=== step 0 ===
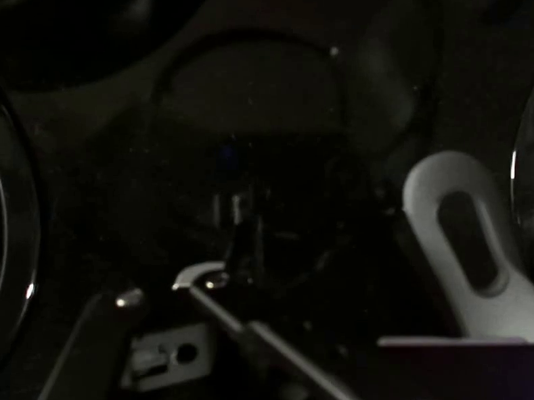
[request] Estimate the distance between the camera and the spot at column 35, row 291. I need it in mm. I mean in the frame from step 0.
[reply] 254
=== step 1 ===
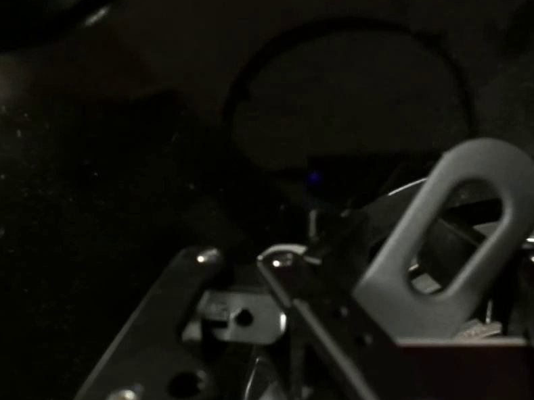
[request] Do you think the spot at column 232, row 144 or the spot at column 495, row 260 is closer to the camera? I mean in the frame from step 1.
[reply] spot at column 495, row 260
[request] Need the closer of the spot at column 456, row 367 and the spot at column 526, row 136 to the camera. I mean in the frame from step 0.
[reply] spot at column 456, row 367
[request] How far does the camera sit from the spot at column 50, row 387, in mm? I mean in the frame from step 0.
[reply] 86
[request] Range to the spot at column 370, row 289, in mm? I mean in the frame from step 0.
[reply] 256
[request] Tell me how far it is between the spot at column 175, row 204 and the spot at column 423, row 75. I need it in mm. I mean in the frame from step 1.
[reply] 120
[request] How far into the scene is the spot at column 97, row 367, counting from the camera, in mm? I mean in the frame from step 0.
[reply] 90
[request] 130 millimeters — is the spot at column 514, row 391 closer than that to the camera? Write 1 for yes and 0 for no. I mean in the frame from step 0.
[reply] 1
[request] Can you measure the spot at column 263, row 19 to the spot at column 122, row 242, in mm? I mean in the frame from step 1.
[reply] 117
